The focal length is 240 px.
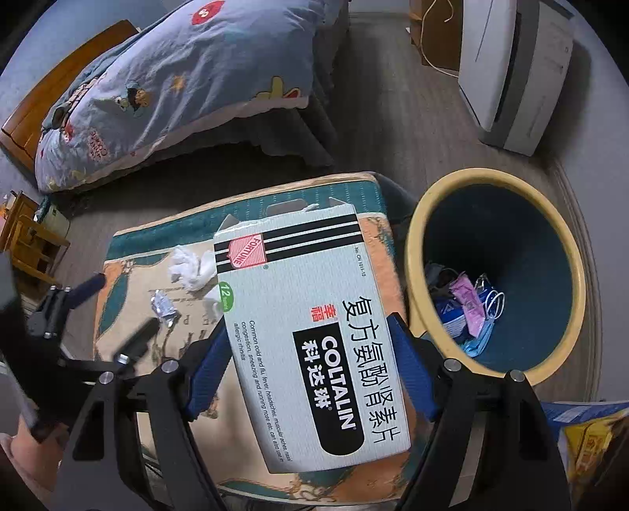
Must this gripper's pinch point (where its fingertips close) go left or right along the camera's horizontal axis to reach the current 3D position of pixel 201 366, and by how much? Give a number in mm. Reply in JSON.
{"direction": "left", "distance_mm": 40}

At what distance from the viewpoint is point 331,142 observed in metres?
0.54

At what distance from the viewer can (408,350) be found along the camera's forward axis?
8.5 cm

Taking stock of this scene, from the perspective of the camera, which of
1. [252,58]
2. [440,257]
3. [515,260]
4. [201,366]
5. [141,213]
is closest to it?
[201,366]

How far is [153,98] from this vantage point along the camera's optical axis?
38.2 cm

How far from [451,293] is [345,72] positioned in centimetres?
107.4

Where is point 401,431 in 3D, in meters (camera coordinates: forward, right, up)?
(0.083, 0.041, -0.079)

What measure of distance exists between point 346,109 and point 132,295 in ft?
2.73

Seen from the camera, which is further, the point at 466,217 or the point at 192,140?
the point at 192,140

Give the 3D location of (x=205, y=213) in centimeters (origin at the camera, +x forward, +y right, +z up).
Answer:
(32.8, -15.6, 6.5)

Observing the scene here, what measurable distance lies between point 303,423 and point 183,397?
0.05 meters

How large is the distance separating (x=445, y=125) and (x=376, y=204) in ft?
2.08

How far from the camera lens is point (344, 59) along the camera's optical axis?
0.95m

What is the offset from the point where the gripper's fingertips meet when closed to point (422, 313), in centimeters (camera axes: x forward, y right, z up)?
(6.2, 9.5, -1.2)

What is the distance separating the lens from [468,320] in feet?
1.06

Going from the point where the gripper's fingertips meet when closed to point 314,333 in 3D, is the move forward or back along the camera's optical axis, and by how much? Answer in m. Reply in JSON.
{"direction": "back", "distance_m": 0.033}

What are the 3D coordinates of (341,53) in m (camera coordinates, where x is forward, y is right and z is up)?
(1.004, 0.170, 1.162)

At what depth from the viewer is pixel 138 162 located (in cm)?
55.3

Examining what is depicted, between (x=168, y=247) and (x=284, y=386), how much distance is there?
0.32 meters

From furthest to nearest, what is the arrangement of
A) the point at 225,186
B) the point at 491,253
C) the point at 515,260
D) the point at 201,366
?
1. the point at 225,186
2. the point at 491,253
3. the point at 515,260
4. the point at 201,366

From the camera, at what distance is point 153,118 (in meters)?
0.42

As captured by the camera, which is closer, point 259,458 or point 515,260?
point 259,458

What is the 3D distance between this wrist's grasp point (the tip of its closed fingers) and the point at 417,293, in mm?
117

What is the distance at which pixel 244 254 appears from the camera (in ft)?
0.35

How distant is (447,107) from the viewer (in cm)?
66.6

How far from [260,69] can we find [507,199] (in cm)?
40.2

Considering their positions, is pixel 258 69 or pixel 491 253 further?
pixel 491 253
